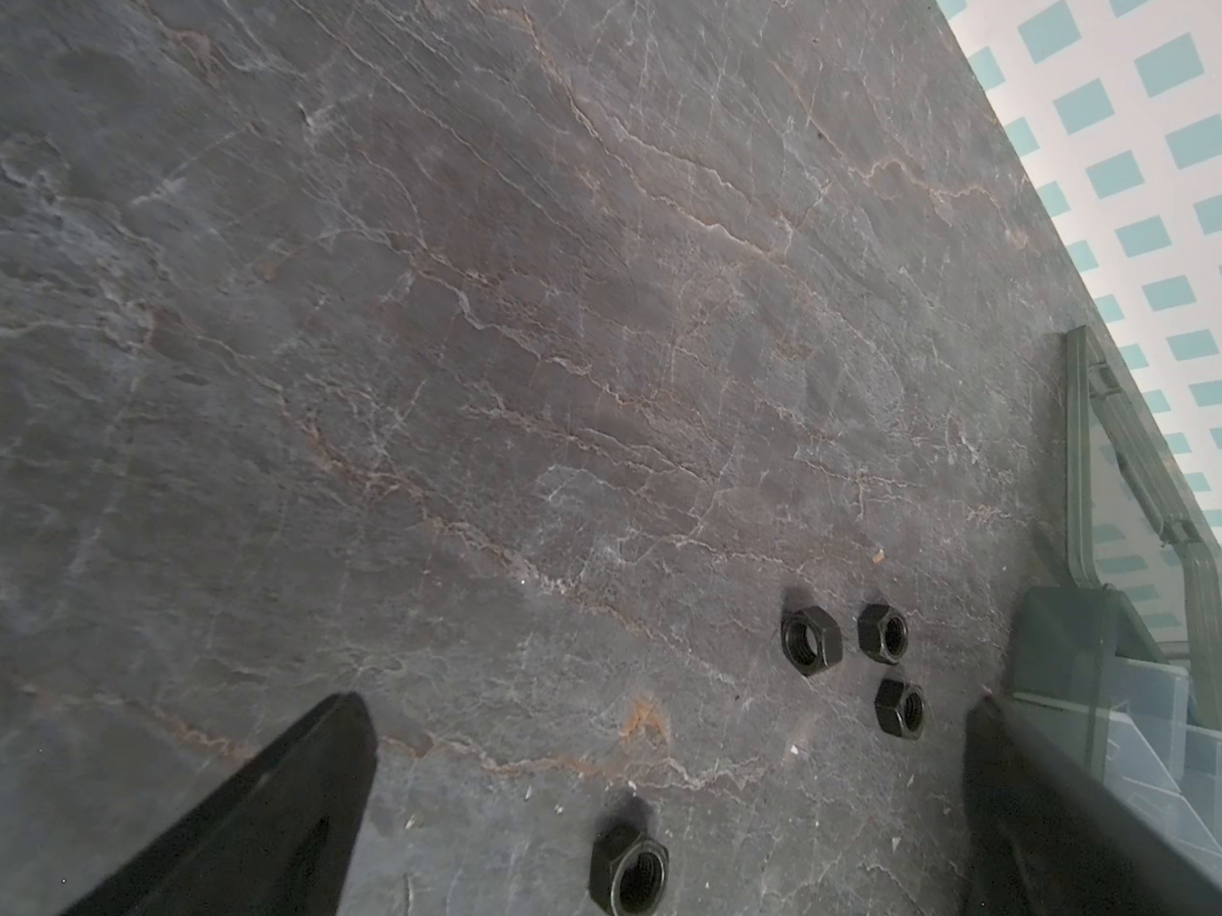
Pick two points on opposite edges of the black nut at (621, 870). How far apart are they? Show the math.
True span ≈ 2.5 cm
Edge pixels: (592, 851), (661, 897)
Span in the image = √((661 - 592)² + (897 - 851)²) = 83 px
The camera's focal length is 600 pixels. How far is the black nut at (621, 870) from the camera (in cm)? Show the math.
Depth = focal length × true span / span in the image = 600 × 2.5 / 83 = 18.1 cm
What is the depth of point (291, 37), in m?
0.16
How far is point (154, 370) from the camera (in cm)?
13.5
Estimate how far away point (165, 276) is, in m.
0.14
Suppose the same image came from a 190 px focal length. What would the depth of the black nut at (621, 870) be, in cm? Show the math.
Depth = focal length × true span / span in the image = 190 × 2.5 / 83 = 5.7 cm
